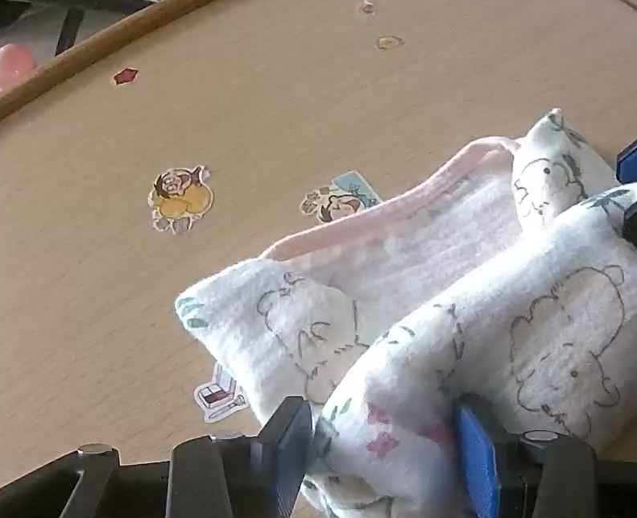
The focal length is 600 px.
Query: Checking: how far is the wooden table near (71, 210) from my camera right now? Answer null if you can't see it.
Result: roughly 24.8 cm
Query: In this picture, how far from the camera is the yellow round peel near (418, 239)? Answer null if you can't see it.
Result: null
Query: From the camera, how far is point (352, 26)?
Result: roughly 30.4 cm
